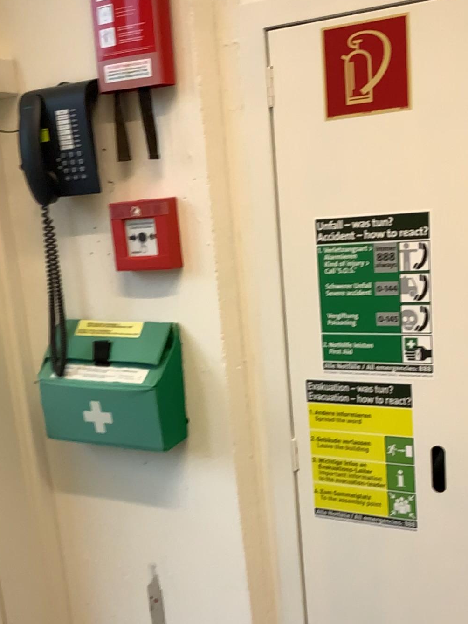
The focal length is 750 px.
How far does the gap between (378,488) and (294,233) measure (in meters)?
0.50

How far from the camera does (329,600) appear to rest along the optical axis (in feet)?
4.88

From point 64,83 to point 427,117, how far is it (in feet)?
2.32

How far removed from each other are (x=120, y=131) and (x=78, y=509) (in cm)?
84

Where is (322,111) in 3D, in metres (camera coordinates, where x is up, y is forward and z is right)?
(0.34, 1.31, 0.15)

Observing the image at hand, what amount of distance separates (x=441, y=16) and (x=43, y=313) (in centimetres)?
97

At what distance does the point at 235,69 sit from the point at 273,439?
70 cm

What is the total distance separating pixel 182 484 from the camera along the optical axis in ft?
5.02

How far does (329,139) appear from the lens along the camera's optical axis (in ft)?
4.31

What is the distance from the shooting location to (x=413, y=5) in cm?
121

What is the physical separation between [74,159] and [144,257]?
23cm

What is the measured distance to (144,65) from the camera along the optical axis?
138cm

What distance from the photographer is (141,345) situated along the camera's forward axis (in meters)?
1.47

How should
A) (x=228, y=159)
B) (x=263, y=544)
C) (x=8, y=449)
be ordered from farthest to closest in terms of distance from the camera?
(x=8, y=449), (x=263, y=544), (x=228, y=159)

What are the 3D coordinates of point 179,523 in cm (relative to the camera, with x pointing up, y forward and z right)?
(-45, 157, -12)

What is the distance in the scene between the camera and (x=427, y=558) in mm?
1376

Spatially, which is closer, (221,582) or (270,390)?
(270,390)

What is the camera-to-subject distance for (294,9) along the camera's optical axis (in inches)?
50.6

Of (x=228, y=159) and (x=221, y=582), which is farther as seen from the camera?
(x=221, y=582)

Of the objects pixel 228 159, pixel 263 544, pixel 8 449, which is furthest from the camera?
pixel 8 449

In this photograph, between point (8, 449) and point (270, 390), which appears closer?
point (270, 390)

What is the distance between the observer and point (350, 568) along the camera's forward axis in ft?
4.77

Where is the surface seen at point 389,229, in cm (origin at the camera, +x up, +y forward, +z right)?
(14, 130, 27)
